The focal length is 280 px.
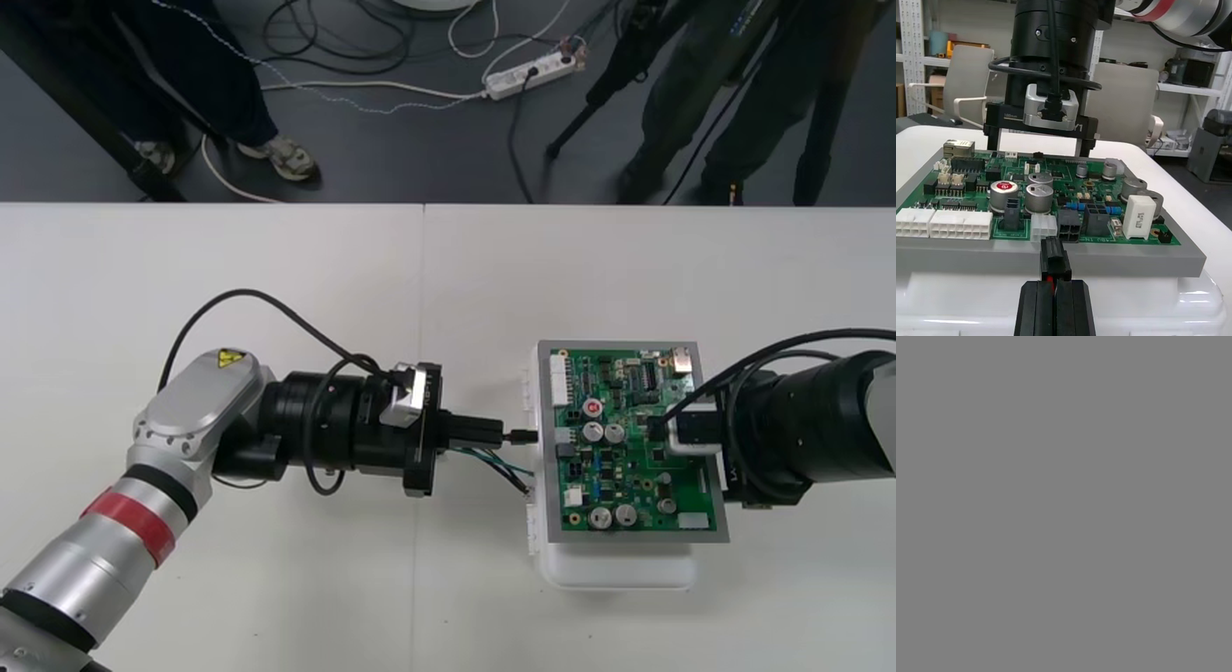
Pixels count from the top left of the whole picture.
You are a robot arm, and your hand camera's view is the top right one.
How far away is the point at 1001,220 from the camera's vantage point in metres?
0.171

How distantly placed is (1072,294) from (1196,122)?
3.205 meters

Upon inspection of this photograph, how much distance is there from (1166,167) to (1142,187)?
2.818 m

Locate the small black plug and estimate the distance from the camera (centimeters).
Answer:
(1055, 265), 11.7 centimeters

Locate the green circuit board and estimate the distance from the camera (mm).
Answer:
[965,187], 206 mm

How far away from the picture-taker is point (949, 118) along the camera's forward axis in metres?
1.794

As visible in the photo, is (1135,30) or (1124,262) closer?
(1124,262)

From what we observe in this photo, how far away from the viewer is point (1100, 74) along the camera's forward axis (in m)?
1.792

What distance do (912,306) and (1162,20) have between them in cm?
39.8

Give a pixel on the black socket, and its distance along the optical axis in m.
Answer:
(1070, 223), 0.159 m

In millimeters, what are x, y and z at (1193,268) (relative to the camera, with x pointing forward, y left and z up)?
(163, -77, -60)

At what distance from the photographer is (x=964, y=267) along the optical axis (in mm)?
150

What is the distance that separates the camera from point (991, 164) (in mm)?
257

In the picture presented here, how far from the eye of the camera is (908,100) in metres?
2.262

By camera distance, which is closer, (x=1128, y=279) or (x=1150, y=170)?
(x=1128, y=279)

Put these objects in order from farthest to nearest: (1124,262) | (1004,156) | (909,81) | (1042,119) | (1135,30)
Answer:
(1135,30), (909,81), (1004,156), (1042,119), (1124,262)

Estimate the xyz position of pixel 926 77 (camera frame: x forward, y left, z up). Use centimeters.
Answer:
(233.3, 118.0, 78.3)

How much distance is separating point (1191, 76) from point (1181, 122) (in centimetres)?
57.9

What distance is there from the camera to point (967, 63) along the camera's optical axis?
5.903 ft

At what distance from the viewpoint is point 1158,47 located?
2873mm
